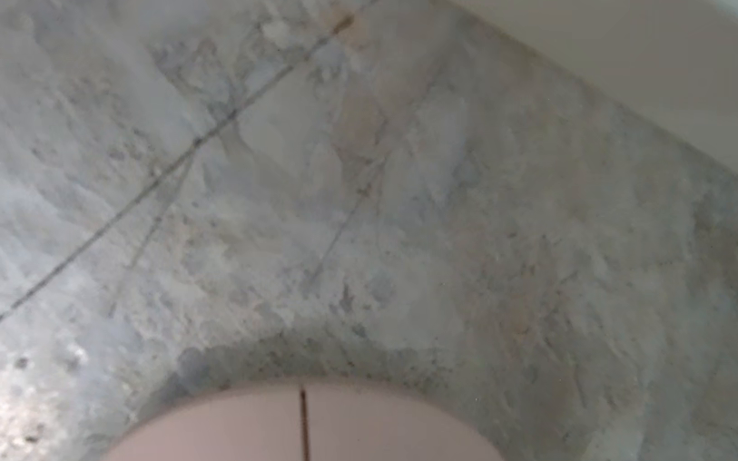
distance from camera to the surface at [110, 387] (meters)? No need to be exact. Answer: 0.08 meters.
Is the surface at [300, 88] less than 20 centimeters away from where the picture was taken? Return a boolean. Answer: True
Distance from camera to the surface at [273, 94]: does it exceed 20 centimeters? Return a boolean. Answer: False
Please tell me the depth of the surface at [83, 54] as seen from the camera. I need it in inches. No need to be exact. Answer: 3 inches.
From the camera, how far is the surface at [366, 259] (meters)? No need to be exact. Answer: 0.09 meters.
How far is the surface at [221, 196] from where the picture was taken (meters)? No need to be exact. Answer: 0.09 meters.
